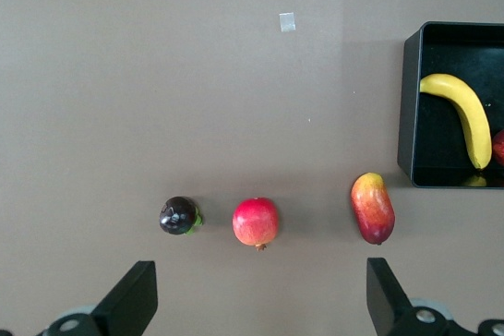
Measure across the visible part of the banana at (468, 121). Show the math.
True size ≈ 16.2 cm
Edges: (434, 74), (491, 153)
Apparent size = sqrt((491 - 434)^2 + (153 - 74)^2) = 97 px
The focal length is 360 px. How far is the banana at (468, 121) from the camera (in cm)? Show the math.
Depth = focal length * true size / apparent size = 360 * 16.2 / 97 = 60.1 cm
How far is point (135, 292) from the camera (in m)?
0.129
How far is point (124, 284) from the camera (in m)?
0.127
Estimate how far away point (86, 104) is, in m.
0.609
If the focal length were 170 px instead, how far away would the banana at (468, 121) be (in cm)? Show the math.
Depth = focal length * true size / apparent size = 170 * 16.2 / 97 = 28.4 cm
